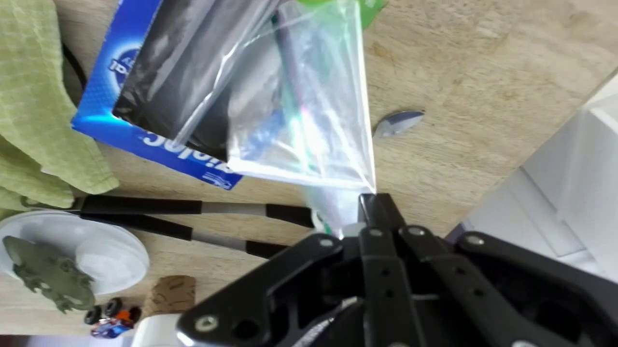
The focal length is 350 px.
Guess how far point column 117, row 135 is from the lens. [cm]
25.9 cm
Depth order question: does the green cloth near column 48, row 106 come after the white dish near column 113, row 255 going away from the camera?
no
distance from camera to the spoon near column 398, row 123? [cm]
37.0 cm
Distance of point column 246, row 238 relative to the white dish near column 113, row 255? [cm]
16.5 cm
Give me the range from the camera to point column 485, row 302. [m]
0.084 m
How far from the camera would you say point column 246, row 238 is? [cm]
49.7 cm
